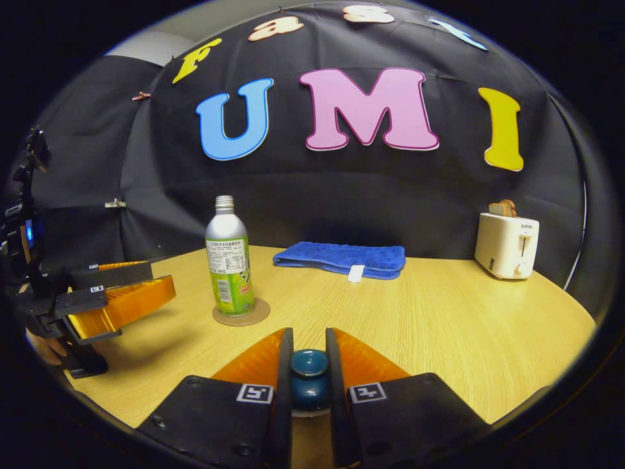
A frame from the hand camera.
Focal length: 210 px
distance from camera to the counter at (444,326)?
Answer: 0.247 m.
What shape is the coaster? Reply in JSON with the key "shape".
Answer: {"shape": "round"}
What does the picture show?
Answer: A gripper with orange fingers holds a small teal object over a wooden table with a bottle, a blue towel and a toaster, in front of a dark backdrop with colourful letters.
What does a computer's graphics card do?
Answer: It processes and renders the images shown on the screen.
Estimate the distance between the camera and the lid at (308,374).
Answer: 0.085 m.
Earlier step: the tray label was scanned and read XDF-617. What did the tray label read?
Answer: XDF-617
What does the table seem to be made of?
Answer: Light wood
